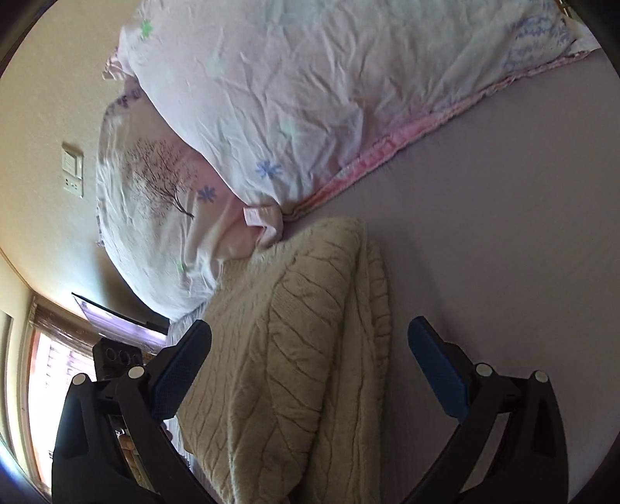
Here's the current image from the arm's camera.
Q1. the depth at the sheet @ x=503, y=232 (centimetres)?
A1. That's 9.6 cm.

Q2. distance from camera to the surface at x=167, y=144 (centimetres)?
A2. Looks like 24.4 cm.

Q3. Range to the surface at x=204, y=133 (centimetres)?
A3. Roughly 17.8 cm.

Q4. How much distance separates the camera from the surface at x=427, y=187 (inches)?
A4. The depth is 5.8 in.

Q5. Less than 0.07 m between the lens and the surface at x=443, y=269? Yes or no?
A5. no

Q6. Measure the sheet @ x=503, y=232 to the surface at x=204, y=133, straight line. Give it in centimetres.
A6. 23.4 cm

